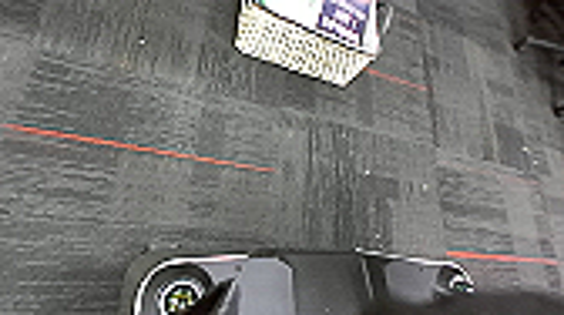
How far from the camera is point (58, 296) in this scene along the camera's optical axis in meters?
0.58

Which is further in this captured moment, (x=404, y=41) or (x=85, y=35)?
(x=404, y=41)

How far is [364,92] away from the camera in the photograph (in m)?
1.07

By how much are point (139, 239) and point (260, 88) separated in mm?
522

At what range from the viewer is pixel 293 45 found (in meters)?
0.85

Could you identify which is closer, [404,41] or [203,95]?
[203,95]

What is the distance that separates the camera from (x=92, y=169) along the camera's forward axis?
2.166 ft

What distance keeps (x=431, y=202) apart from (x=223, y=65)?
2.739ft

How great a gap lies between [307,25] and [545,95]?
154.6 cm

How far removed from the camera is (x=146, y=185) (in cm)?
69.7

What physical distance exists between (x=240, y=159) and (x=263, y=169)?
71 mm

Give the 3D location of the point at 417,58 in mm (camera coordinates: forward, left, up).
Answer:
(1248, -583, 447)

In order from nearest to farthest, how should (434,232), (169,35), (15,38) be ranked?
(15,38), (169,35), (434,232)

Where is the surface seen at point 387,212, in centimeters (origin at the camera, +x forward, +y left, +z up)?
(96.6, -35.3, -15.1)

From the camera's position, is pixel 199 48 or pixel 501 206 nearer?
pixel 199 48

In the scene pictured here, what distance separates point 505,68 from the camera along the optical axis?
1.51m

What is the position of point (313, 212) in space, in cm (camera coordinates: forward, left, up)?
(85.8, -10.2, -13.4)

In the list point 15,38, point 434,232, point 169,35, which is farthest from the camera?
point 434,232

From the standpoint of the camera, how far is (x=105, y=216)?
2.125 ft

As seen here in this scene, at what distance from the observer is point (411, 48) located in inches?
49.13

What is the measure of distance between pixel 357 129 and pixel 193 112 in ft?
1.76

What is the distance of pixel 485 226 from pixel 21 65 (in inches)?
58.91

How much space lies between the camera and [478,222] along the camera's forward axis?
1121mm
